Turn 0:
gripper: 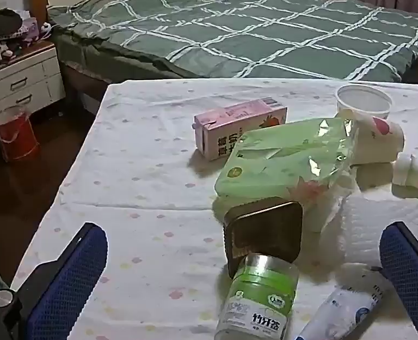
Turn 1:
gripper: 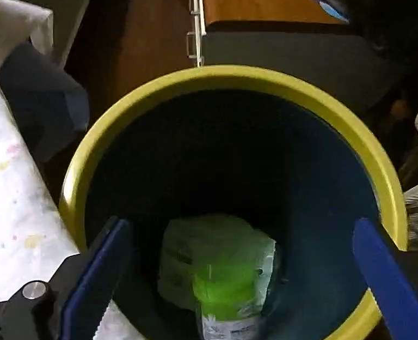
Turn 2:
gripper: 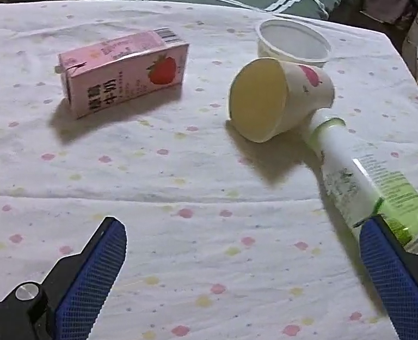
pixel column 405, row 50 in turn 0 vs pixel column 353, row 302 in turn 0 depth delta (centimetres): 95.8
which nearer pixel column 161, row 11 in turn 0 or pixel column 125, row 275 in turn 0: pixel column 125, row 275 in turn 0
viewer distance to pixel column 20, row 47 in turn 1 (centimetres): 32.0
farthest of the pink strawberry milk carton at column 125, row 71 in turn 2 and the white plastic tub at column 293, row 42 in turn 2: white plastic tub
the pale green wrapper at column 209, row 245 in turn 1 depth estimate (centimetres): 39.9
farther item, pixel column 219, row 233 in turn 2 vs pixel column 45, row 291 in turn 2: pixel column 219, row 233 in turn 2
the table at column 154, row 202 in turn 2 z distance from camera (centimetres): 24.7
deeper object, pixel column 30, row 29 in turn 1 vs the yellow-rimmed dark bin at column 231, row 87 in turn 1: pixel column 30, row 29 in turn 1
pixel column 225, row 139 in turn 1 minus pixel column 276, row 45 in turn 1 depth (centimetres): -22.5
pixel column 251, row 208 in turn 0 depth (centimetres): 27.2
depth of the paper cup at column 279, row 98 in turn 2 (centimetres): 26.3
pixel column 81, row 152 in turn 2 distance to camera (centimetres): 26.4
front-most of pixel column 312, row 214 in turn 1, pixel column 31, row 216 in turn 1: pixel column 31, row 216 in turn 1
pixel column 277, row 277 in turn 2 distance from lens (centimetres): 22.2
